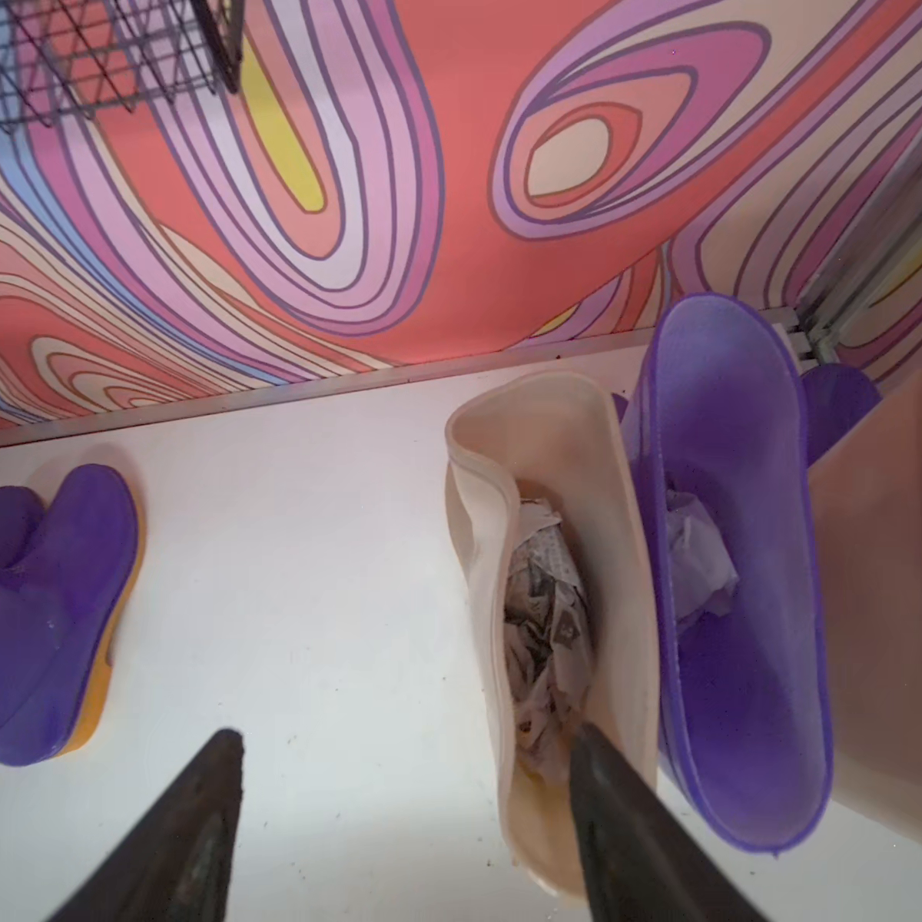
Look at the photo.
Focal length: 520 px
Forward distance along the gripper's axis, fingertips to the paper-stuffed end beige boot at <552, 479>, in centimetres? Digits only. 15.5
What's the horizontal offset of the paper-stuffed end beige boot at <552, 479> from the tool tip in this view, in centimetres? Digits only. Positive means right. 6.6
